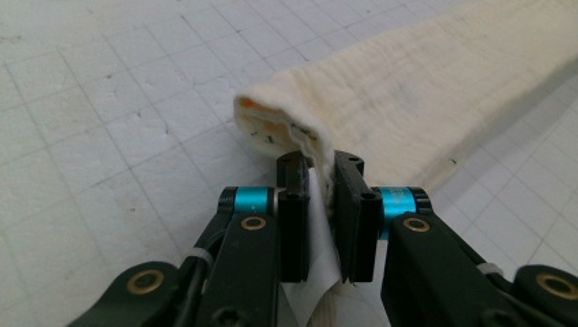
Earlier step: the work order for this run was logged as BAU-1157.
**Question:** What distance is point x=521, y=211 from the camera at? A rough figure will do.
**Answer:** 129 millimeters

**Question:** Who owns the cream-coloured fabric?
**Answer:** I can't tell from the photo who owns the fabric.

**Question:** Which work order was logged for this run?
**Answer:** The work order logged was BAU-1157.

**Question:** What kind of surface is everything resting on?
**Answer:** A white surface with grid lines

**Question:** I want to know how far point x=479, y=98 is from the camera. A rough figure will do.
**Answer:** 144 millimeters

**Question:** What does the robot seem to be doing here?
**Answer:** Gripping or folding a cloth

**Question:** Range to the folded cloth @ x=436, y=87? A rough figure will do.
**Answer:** 144 millimeters

